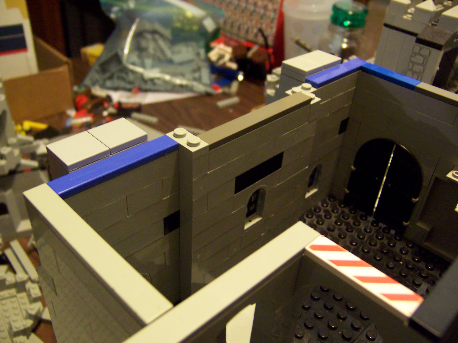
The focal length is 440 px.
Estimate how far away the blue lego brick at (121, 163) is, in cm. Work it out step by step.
Opposite edges: (54, 191), (174, 140)
True span ≈ 4.6 cm
Apparent span = √((174 − 54)² + (191 − 140)²) = 130 px
Distance = focal length × true span / apparent span = 440 × 4.6 / 130 = 15.6 cm
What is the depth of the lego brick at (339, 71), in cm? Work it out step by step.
Opposite edges: (308, 83), (365, 61)
True span ≈ 3.3 cm
Apparent span = √((365 − 308)² + (83 − 61)²) = 61 px
Distance = focal length × true span / apparent span = 440 × 3.3 / 61 = 23.8 cm
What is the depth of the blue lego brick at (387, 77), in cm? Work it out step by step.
Opposite edges: (361, 65), (415, 85)
True span ≈ 3.1 cm
Apparent span = √((415 − 361)² + (85 − 65)²) = 58 px
Distance = focal length × true span / apparent span = 440 × 3.1 / 58 = 23.5 cm
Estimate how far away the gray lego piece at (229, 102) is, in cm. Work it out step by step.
Opposite edges: (216, 105), (239, 98)
True span ≈ 4.4 cm
Apparent span = √((239 − 216)² + (105 − 98)²) = 24 px
Distance = focal length × true span / apparent span = 440 × 4.4 / 24 = 80.7 cm
